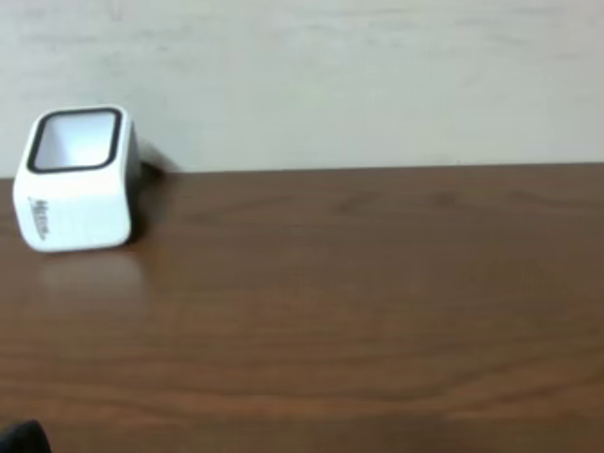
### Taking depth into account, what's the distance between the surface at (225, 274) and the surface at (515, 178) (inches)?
About 11.6 in.

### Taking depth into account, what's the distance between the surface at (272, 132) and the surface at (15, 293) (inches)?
About 10.7 in.

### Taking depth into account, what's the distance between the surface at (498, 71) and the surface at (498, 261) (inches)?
About 8.1 in.

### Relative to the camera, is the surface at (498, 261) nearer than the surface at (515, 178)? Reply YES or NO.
YES.

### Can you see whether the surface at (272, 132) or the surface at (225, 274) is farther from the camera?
The surface at (272, 132).

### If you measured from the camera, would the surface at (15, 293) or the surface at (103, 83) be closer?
The surface at (15, 293).

